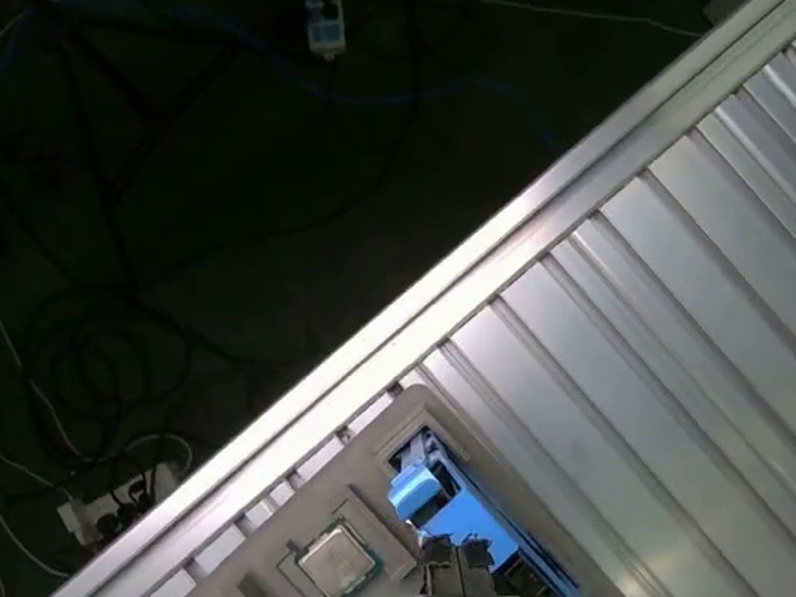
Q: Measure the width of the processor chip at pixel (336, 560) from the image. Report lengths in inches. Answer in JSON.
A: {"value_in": 1.3}
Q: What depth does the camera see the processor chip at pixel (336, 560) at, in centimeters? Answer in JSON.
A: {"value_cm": 32.5}
